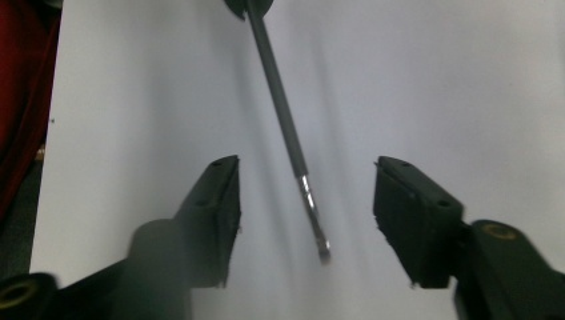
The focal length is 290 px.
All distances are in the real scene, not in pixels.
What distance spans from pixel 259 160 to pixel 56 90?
12.4 cm

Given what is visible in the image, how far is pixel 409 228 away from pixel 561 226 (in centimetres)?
15.0

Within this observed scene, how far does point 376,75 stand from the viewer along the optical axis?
0.565 feet

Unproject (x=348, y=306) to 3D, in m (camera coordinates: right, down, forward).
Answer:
(0.035, 0.078, 0.153)

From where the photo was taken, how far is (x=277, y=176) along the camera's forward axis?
16.2 centimetres

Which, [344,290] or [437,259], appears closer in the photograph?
[437,259]

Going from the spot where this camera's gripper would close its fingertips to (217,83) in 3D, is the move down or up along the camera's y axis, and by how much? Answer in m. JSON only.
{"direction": "up", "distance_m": 0.051}

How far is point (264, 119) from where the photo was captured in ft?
0.548

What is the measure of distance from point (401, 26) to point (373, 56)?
28mm

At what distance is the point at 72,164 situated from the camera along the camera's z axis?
16.0 centimetres

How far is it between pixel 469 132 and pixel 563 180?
58 mm

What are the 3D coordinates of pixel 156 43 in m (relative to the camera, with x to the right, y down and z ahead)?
(-0.075, -0.069, 0.172)

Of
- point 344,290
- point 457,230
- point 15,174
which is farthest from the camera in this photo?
point 15,174

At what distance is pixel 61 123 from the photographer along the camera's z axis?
0.163m

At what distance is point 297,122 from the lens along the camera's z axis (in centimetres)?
16.7

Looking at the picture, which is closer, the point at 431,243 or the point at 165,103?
the point at 431,243

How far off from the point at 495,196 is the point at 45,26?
0.377 metres

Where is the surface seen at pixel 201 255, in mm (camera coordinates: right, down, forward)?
(-19, 23, 70)

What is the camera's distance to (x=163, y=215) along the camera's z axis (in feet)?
0.518

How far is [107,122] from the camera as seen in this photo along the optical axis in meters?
0.164

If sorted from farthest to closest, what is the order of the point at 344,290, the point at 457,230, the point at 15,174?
1. the point at 15,174
2. the point at 344,290
3. the point at 457,230

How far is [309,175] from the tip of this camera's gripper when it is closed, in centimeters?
5.1

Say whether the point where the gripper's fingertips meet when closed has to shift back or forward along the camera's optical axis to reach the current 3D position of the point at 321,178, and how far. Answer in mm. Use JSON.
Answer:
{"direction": "forward", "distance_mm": 50}

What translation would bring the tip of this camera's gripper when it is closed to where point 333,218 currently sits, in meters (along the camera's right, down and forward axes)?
(0.020, 0.026, 0.047)

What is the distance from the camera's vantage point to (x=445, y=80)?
6.79 inches
